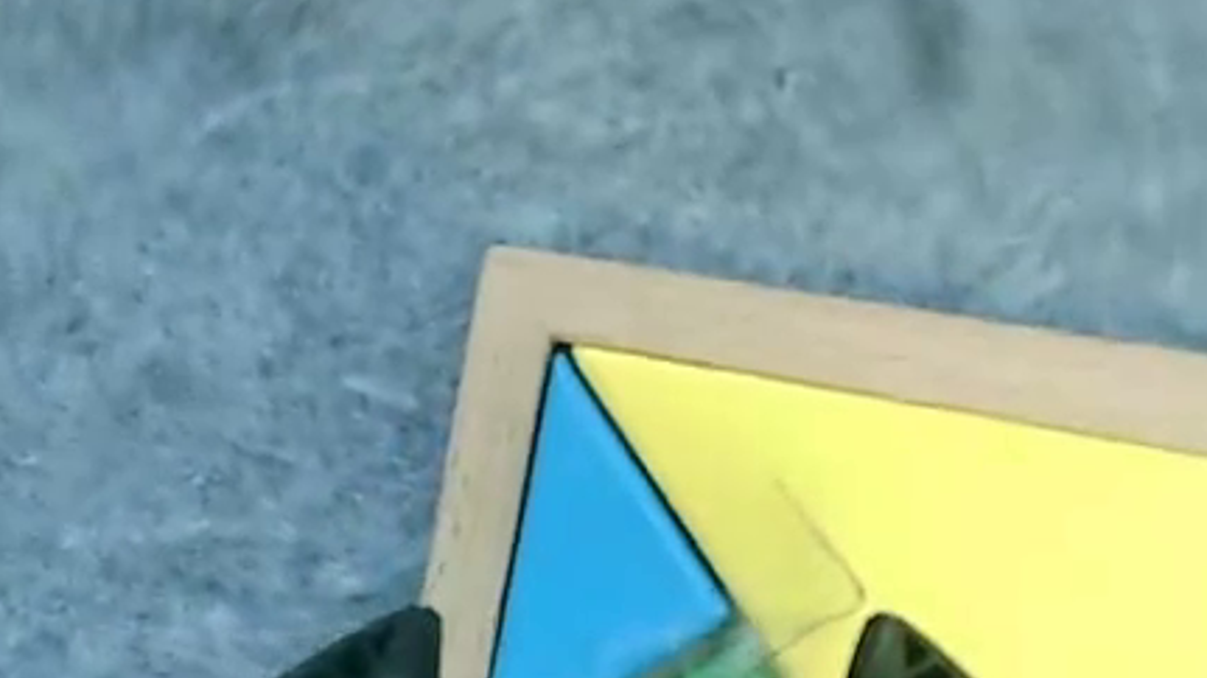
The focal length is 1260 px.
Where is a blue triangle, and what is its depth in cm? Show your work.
Position in the image: (611, 592)
Edge pixels: (516, 556), (723, 596)
Apparent size = sqrt((723 - 516)^2 + (596 - 556)^2) = 211 px
Actual size ≈ 2.4 cm
Depth = focal length * actual size / apparent size = 1260 * 2.4 / 211 = 14.3 cm
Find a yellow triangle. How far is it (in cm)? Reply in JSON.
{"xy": [1121, 589], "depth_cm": 12.8}
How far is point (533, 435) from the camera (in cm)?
14.5
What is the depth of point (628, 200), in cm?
15.0
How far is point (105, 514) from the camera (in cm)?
16.6
